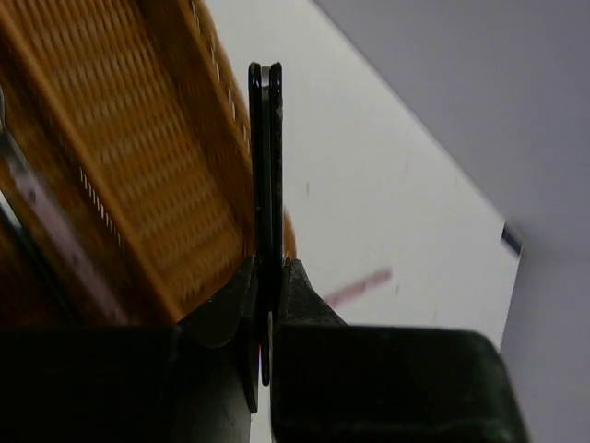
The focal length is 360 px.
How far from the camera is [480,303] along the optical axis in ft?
2.10

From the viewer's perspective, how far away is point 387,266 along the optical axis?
18.16 inches

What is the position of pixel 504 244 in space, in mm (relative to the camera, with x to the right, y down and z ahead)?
(418, 37, 692)

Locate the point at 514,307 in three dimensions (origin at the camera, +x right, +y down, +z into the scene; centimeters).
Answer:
(48.4, 17.7, 76.5)

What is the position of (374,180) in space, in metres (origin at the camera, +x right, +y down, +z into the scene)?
(0.104, -0.054, 0.436)

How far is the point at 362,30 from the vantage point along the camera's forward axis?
0.38 meters

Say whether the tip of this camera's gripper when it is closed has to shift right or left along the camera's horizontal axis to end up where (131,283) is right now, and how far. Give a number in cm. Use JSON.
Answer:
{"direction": "left", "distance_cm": 10.4}

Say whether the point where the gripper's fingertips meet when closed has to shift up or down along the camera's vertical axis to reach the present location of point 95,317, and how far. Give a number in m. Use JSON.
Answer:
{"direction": "down", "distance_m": 0.045}

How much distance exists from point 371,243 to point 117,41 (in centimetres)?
32.7

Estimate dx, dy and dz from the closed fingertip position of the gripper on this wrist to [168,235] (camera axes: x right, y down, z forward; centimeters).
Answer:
(-8.5, -0.9, 12.2)

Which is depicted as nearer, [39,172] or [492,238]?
[39,172]

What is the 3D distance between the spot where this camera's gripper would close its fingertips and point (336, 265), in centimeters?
26.0

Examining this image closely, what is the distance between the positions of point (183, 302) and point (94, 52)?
184 millimetres

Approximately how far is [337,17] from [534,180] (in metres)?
0.38

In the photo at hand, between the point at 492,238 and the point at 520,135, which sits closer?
the point at 520,135

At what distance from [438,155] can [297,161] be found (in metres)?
0.27

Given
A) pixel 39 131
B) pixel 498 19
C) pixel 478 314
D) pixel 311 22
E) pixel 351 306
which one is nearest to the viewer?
pixel 39 131

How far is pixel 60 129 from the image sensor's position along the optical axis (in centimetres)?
19.2

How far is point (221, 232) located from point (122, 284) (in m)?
0.09

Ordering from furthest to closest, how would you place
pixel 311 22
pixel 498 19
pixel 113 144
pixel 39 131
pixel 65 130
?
pixel 311 22 → pixel 498 19 → pixel 113 144 → pixel 39 131 → pixel 65 130

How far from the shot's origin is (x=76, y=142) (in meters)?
0.19

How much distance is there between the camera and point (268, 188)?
10.3 centimetres

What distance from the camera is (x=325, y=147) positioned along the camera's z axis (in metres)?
0.38

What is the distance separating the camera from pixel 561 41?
31.2 cm

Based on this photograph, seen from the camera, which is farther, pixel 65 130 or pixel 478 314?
pixel 478 314

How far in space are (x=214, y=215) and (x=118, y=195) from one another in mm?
73

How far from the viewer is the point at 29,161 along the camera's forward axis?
0.700 feet
